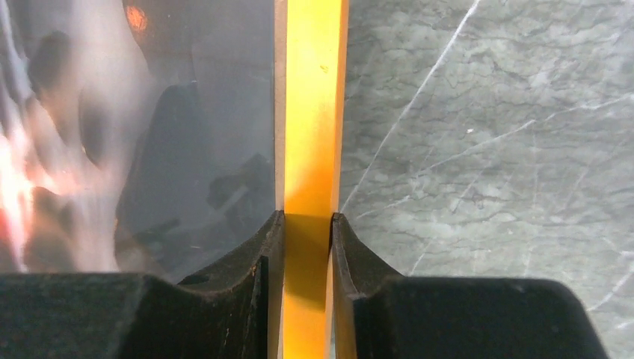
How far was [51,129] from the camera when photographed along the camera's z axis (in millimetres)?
229

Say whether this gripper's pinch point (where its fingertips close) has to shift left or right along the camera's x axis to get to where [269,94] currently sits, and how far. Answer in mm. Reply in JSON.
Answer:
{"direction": "left", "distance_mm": 30}

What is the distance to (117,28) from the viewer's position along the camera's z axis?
0.709 ft

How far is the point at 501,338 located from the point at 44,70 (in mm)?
302

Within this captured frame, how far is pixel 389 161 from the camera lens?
0.246 m

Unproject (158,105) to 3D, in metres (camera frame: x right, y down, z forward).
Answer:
(-0.114, -0.050, 0.222)

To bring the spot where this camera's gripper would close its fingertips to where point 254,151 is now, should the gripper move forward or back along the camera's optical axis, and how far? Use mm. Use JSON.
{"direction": "forward", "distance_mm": 71}

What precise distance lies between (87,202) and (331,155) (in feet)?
0.681

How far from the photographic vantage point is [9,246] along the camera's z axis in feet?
0.828

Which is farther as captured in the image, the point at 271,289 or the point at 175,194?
the point at 175,194

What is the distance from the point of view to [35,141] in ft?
0.760

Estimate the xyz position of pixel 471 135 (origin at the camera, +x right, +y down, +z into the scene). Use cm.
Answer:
(11.0, -3.1, 24.0)

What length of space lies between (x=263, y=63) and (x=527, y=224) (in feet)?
0.766

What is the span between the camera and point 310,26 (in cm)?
11.8

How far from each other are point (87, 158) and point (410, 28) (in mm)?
247

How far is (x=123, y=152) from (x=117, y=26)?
8.4 cm

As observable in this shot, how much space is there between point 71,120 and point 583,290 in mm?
418

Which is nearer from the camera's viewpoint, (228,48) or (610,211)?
(228,48)

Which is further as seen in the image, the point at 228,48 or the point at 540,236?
the point at 540,236

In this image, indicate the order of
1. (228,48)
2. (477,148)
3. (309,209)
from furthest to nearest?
(477,148) > (228,48) > (309,209)

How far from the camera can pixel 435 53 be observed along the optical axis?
0.746ft

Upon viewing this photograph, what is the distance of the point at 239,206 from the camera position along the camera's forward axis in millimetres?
229

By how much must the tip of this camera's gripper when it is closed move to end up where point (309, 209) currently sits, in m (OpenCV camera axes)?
(0.000, -0.006, -0.015)

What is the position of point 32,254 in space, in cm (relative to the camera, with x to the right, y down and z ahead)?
(-23.1, 6.1, 25.5)

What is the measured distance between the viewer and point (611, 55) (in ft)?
0.738

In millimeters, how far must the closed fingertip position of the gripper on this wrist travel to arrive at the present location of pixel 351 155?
106

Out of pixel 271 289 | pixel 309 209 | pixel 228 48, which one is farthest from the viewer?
pixel 228 48
